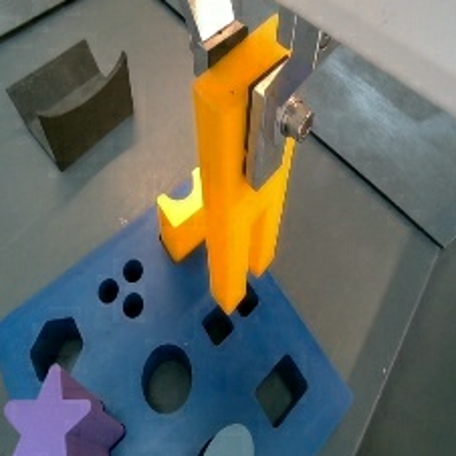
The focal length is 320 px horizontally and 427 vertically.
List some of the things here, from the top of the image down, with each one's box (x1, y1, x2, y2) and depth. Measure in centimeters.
- dark gray curved block: [8, 40, 133, 172], 44.1 cm
- yellow arch block: [157, 167, 204, 262], 27.4 cm

